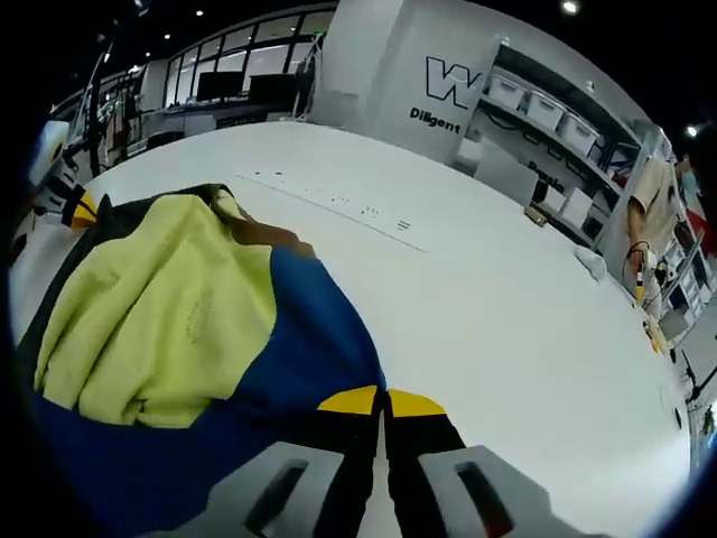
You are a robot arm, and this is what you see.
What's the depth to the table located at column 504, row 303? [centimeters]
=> 22.1 centimetres
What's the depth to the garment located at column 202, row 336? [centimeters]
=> 10.4 centimetres
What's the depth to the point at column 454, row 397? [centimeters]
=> 13.2 centimetres
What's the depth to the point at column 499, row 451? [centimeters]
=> 10.5 centimetres
